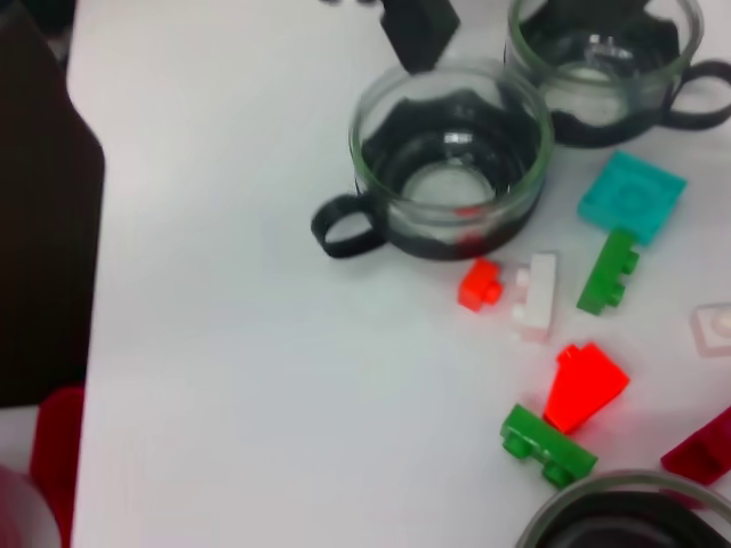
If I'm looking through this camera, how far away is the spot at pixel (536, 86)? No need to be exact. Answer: 290 mm
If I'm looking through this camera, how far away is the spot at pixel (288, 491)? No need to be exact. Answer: 252 mm
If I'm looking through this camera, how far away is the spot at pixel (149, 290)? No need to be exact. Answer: 298 mm
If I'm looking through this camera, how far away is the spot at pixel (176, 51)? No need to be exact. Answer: 365 mm
